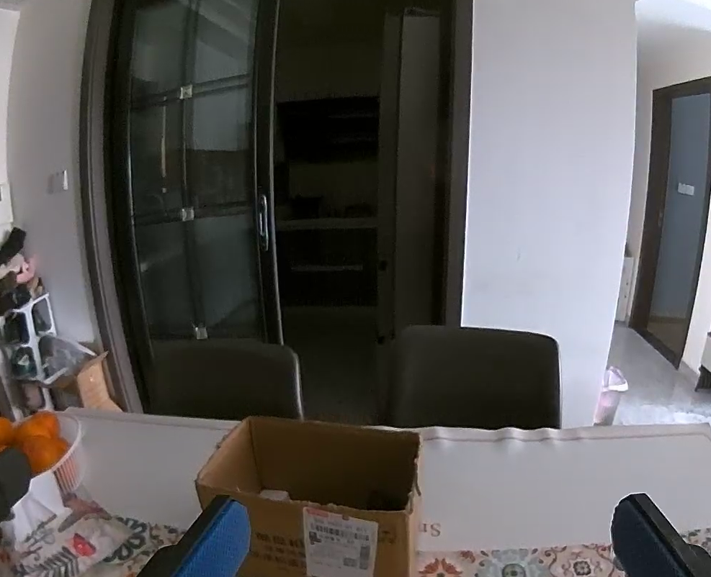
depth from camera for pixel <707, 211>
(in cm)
221 cm.
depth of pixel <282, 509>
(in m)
0.39 m.
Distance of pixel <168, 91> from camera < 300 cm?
Yes.
